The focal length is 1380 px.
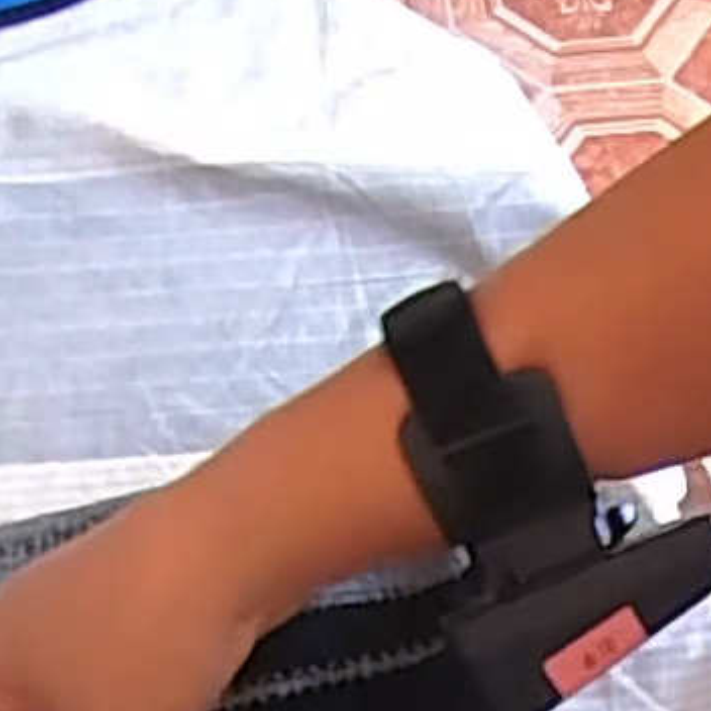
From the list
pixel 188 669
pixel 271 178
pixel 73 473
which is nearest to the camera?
pixel 188 669

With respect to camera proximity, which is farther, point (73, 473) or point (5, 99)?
point (5, 99)

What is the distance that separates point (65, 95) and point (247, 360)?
0.131 metres

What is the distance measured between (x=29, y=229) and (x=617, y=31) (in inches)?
45.98

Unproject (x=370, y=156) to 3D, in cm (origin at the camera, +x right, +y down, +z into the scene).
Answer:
(0.6, -7.5, 51.4)

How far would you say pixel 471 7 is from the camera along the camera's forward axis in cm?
156.3

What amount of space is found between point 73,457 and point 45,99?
0.472 ft

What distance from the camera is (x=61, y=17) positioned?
0.548m

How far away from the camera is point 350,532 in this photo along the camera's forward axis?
1.015 feet

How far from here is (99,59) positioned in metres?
0.534

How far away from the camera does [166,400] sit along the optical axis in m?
0.471

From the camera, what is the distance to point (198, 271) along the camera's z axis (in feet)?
1.616

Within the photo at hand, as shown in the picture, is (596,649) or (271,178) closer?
(596,649)

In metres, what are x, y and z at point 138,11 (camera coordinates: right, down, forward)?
(-0.088, -0.139, 0.552)

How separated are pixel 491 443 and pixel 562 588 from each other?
4.5cm

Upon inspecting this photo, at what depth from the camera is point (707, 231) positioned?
282mm

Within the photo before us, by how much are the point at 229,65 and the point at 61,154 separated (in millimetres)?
76

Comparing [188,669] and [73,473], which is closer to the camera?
[188,669]

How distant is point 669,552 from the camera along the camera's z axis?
32.4 cm

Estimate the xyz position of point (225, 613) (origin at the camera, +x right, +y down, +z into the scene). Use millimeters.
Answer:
(-29, 58, 318)

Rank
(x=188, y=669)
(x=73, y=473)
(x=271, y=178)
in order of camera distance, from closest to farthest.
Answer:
(x=188, y=669) → (x=73, y=473) → (x=271, y=178)

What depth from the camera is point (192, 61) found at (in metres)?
0.539

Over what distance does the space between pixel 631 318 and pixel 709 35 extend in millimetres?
1338
